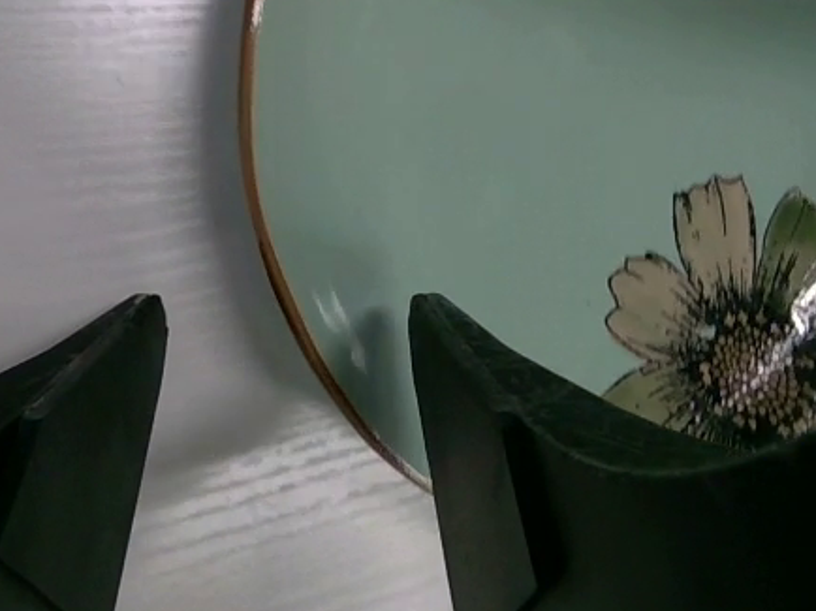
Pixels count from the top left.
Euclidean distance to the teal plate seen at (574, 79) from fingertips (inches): 3.6
